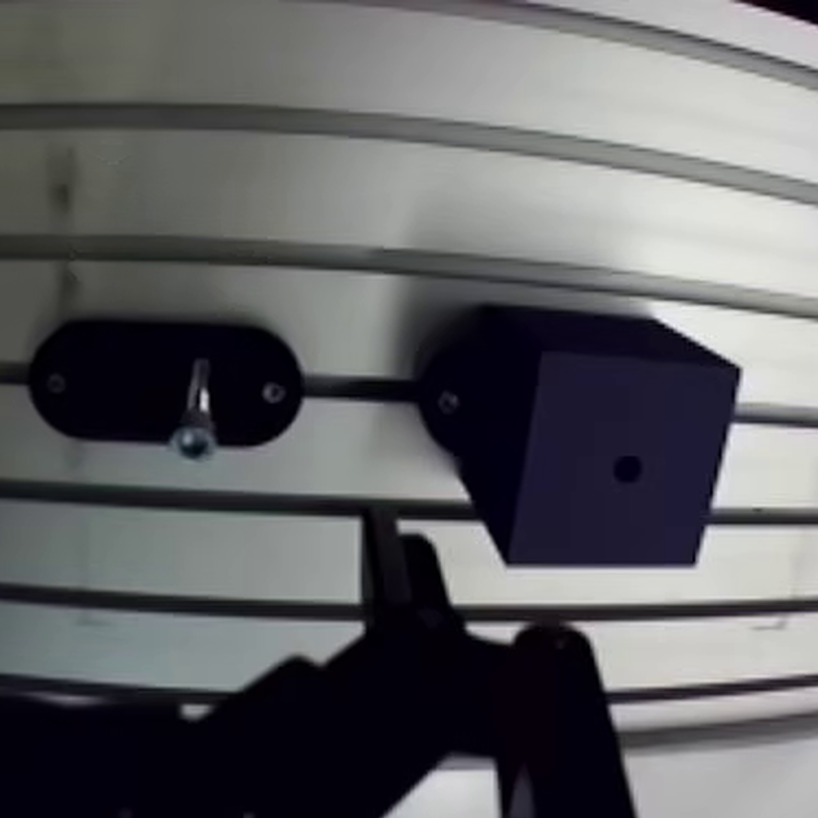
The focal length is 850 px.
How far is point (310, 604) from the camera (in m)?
0.361
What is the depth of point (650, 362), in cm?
25.2
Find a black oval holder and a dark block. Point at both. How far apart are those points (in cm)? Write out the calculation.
Black oval holder: pixel (110, 367), depth ≈ 30.6 cm
Dark block: pixel (582, 419), depth ≈ 25.6 cm
Gap in the image plane ≈ 16.1 cm
Depth gap = 30.6 - 25.6 = 5.0 cm
Total distance = √(gap in the image plane² + depth gap²) = √(16.1² + 5.0²) = 16.9 cm
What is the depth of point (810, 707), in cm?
39.6
